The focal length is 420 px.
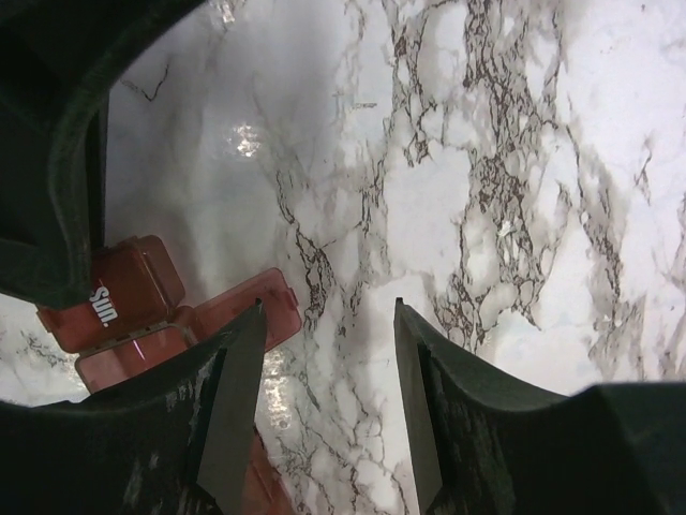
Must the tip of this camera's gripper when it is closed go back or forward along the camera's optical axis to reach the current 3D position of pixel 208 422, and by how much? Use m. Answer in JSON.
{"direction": "back", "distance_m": 0.061}

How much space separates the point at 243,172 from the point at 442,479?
125 millimetres

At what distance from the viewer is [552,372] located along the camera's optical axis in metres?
0.223

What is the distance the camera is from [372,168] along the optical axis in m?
0.175

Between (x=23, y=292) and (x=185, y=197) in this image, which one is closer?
(x=23, y=292)

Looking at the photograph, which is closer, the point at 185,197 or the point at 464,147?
the point at 185,197

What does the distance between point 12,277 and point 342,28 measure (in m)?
0.138

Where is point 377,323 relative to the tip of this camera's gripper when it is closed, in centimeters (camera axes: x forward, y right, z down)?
(3.9, 2.0, 0.9)

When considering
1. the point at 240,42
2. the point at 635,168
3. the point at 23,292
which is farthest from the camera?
the point at 635,168

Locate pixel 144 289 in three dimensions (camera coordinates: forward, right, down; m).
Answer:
(0.136, -0.065, 0.010)

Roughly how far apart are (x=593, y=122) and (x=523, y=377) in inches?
5.18

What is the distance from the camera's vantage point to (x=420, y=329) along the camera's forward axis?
0.374 feet

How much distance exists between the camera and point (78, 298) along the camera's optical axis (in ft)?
0.407

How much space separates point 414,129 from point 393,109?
1.2cm

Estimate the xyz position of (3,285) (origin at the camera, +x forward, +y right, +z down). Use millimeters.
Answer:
(110, -90, 7)

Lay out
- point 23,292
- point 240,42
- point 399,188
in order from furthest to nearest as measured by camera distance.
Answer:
point 399,188
point 240,42
point 23,292

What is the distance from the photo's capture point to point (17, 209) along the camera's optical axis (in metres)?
0.089

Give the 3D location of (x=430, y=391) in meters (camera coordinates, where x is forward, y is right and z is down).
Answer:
(0.088, 0.018, 0.028)

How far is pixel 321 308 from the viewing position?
7.07 inches

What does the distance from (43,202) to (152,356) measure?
0.228 ft

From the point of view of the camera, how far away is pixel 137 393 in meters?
0.076

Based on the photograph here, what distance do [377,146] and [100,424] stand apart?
147mm

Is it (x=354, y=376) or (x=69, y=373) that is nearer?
(x=69, y=373)

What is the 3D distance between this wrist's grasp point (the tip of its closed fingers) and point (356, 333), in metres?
0.041

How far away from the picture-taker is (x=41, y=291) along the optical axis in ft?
0.379

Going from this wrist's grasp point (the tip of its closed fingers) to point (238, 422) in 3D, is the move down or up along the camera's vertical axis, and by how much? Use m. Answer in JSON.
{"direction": "down", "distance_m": 0.023}

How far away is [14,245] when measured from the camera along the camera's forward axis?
0.099 m
